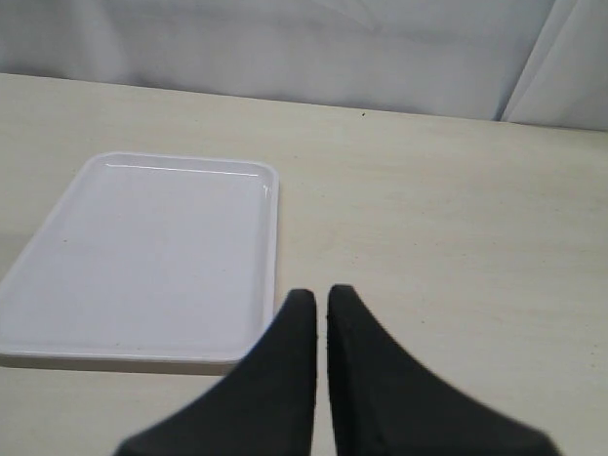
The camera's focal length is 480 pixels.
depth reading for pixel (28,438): 28.6 cm
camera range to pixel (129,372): 32.8 cm
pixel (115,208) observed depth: 46.1 cm
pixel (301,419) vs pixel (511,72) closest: Pixel (301,419)
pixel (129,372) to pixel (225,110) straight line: 43.4 cm
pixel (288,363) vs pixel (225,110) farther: Pixel (225,110)
